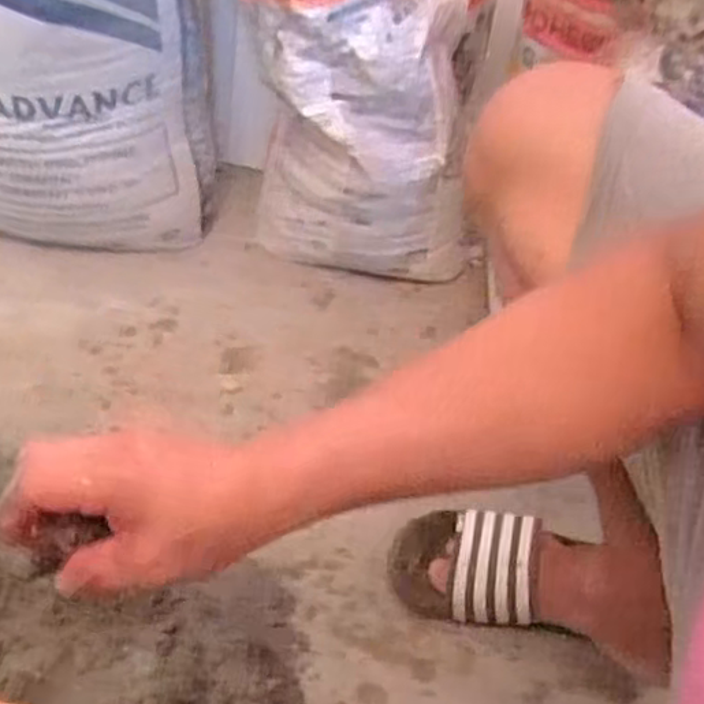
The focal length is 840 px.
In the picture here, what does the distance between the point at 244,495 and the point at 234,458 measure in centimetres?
1.9

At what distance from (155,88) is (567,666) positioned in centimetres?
68.7

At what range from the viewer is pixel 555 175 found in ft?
1.755

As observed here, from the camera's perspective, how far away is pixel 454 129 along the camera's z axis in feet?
2.908

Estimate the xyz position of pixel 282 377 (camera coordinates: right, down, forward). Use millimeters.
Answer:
(-78, 29, 920)

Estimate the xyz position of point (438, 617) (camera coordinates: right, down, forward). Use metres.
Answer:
(0.077, 0.244, 0.776)

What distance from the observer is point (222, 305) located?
977mm

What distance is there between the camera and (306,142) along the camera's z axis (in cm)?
89.8

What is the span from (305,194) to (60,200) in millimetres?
273

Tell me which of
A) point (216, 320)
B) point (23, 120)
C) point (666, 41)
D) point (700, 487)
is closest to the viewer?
point (700, 487)

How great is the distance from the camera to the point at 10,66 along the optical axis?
781 millimetres

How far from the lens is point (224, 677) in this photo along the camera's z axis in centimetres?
66.1

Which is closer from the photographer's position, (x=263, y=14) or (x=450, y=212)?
(x=263, y=14)

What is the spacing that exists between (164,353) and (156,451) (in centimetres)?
52.8

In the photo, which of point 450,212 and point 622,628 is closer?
point 622,628

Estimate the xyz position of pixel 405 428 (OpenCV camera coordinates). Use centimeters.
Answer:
(2.6, 3.9, 43.1)

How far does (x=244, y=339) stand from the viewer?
945 millimetres

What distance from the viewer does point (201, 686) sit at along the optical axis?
64.8 centimetres

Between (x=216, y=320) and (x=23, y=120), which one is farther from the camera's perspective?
(x=216, y=320)

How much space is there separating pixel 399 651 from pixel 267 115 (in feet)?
2.366

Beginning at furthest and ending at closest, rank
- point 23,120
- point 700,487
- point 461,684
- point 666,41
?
point 23,120 > point 461,684 > point 666,41 > point 700,487

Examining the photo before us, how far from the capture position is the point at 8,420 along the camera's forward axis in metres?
0.830

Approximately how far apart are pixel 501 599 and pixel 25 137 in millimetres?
647
